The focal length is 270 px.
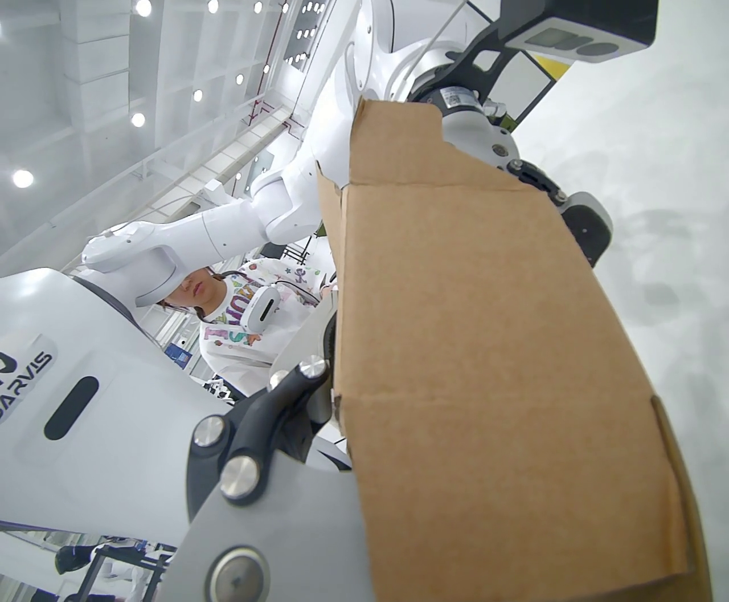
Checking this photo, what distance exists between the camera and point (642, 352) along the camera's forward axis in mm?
185

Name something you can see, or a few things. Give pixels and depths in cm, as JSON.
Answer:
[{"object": "broad panel", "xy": [483, 341], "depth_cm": 6.8}]

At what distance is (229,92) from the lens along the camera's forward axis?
5762 millimetres

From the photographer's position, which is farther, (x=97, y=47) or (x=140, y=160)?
(x=140, y=160)

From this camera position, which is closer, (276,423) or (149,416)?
(276,423)

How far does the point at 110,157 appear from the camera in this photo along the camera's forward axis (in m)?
4.206

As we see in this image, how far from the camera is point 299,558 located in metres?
0.046

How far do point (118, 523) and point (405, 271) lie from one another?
0.476 m

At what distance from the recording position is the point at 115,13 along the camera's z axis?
318.4 centimetres

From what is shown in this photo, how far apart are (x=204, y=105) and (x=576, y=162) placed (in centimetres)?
702.6

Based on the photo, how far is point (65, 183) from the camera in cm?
374.6

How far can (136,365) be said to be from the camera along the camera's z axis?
337mm

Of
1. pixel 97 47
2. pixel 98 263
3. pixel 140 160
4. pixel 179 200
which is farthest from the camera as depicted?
pixel 179 200

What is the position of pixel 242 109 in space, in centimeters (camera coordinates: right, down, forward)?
(-270.5, -423.5, 630.4)

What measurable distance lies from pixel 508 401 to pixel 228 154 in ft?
24.289

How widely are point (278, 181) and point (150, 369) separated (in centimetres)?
33.4

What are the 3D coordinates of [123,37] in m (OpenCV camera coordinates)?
(-3.331, -3.581, 3.475)

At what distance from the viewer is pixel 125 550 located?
1.511 m
